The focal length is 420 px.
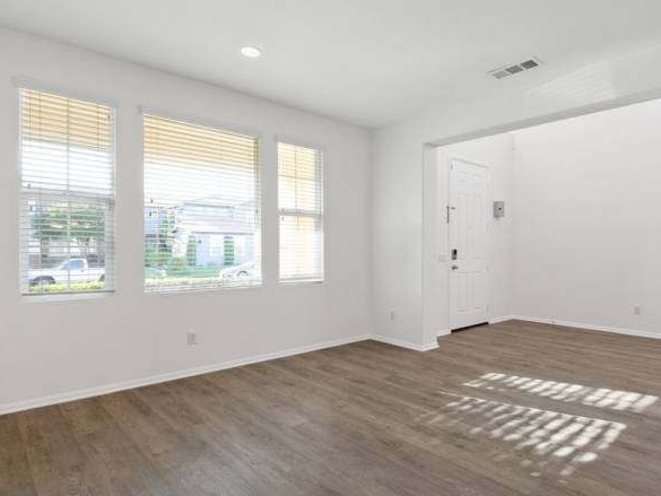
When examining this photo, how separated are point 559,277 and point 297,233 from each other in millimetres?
4351

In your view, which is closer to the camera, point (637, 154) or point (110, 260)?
point (110, 260)

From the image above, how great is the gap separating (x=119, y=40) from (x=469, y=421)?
3.98 meters

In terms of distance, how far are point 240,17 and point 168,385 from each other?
313 cm

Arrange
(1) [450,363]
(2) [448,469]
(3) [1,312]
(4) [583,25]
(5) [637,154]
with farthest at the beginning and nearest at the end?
1. (5) [637,154]
2. (1) [450,363]
3. (3) [1,312]
4. (4) [583,25]
5. (2) [448,469]

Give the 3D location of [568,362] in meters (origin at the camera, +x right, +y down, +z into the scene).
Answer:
(2.62, 1.25, 4.35)

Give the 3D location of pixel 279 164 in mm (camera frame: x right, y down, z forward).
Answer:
(-567, -976, 4921)

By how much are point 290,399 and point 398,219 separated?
8.96 ft

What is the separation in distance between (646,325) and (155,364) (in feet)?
20.3

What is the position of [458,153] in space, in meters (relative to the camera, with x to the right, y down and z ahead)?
(1.93, -1.43, 6.07)

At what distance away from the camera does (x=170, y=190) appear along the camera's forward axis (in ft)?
13.6

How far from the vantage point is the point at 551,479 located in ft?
7.09

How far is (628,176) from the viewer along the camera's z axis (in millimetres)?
5631

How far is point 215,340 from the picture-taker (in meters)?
4.41

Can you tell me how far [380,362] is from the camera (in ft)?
14.9

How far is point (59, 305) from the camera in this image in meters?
3.61

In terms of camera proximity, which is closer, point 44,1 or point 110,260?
point 44,1

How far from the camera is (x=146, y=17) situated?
10.2 ft

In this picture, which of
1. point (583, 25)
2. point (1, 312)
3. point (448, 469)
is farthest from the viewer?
point (1, 312)

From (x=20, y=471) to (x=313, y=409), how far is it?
68.8 inches

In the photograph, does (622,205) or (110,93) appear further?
(622,205)

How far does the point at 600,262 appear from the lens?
5.93m

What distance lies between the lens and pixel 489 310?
261 inches
